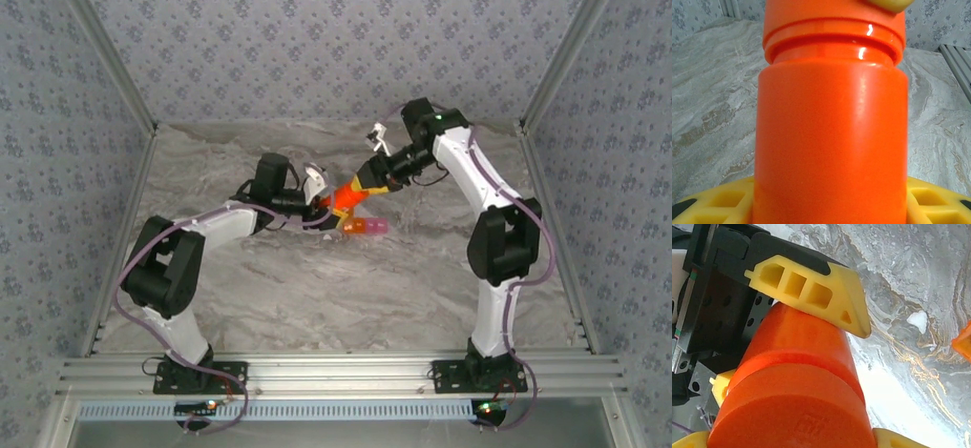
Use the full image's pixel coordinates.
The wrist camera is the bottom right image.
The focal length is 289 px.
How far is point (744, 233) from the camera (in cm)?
15.4
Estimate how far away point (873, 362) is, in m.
0.313
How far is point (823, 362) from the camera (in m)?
0.094
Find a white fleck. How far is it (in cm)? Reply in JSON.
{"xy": [918, 319], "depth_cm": 27.3}
